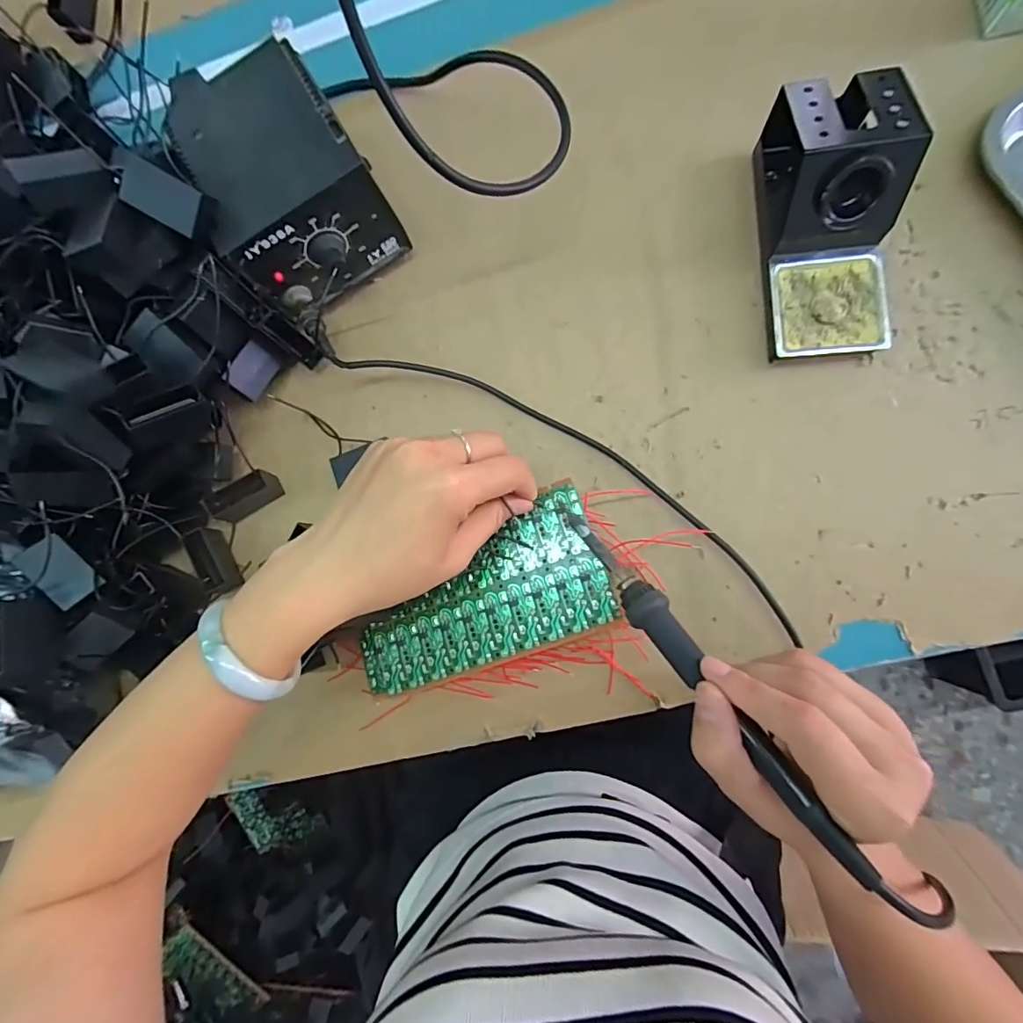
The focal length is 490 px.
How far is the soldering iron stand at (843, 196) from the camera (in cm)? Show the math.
Opposite edges: (824, 78), (845, 354)
Actual span ≈ 17.9 cm
Span in pixels = √((845 − 824)² + (354 − 78)²) = 277 px
Depth = focal length × actual span / span in pixels = 490 × 17.9 / 277 = 31.7 cm
